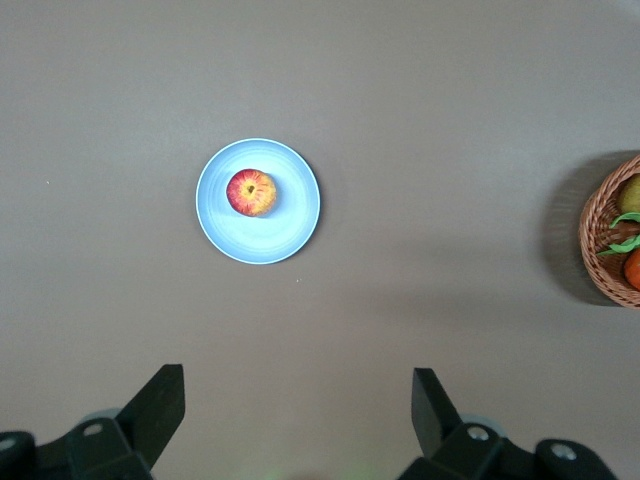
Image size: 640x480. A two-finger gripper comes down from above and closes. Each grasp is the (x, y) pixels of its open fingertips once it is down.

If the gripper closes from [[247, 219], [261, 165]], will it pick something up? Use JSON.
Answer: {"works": true}

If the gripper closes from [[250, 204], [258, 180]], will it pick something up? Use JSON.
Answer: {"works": false, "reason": "too_narrow"}

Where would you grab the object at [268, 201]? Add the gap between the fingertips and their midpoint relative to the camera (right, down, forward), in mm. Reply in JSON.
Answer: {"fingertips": [[254, 163], [254, 222]], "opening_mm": 90, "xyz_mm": [-106, -79, 601]}

